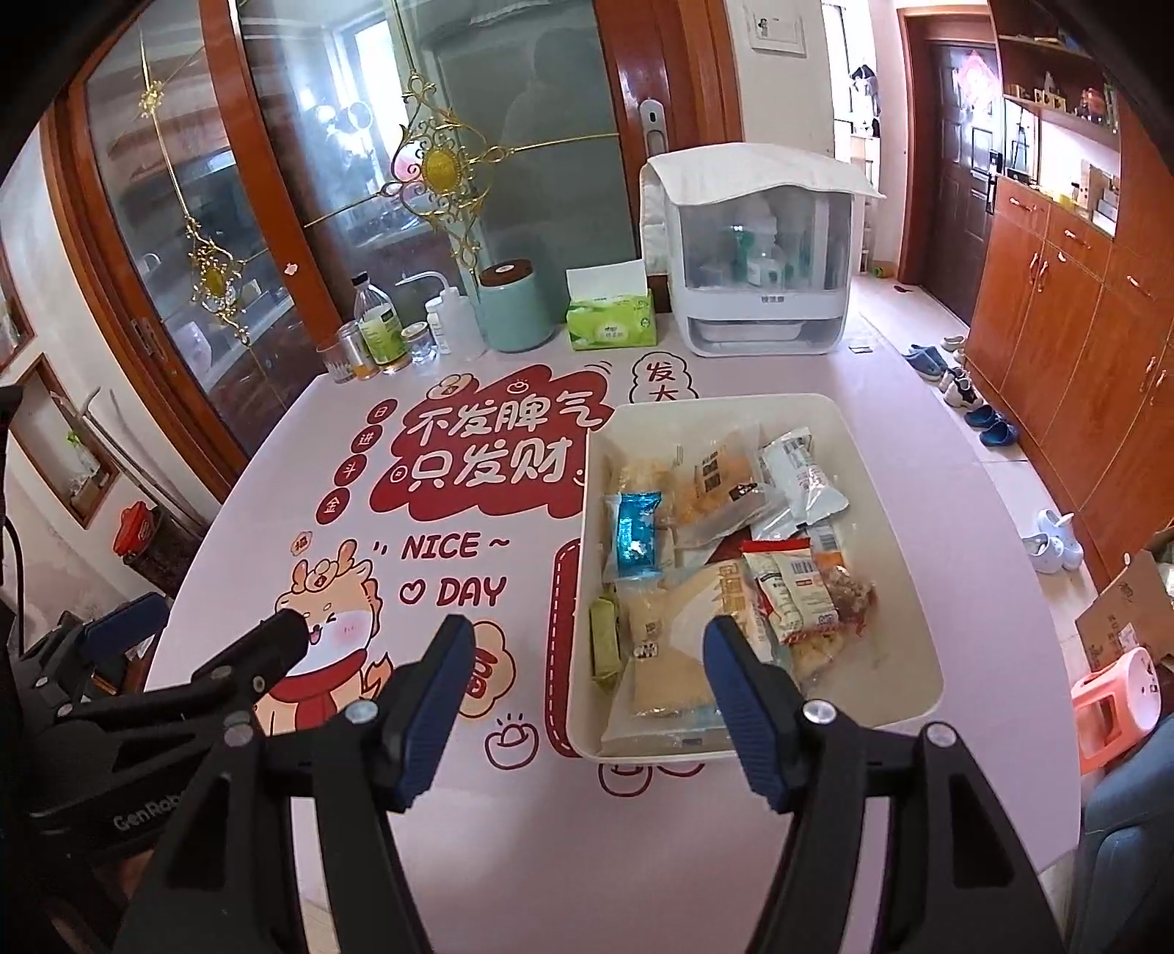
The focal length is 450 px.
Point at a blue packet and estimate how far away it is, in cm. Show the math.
Location: (633, 511)
Edge pixels: (632, 578), (633, 494)
Apparent size = sqrt((633 - 632)^2 + (578 - 494)^2) = 84 px
True size ≈ 7.3 cm
Depth = focal length * true size / apparent size = 450 * 7.3 / 84 = 39.1 cm
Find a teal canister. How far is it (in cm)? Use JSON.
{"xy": [515, 319], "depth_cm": 65.4}
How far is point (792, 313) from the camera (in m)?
0.512
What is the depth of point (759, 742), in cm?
7.8
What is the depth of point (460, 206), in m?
0.605
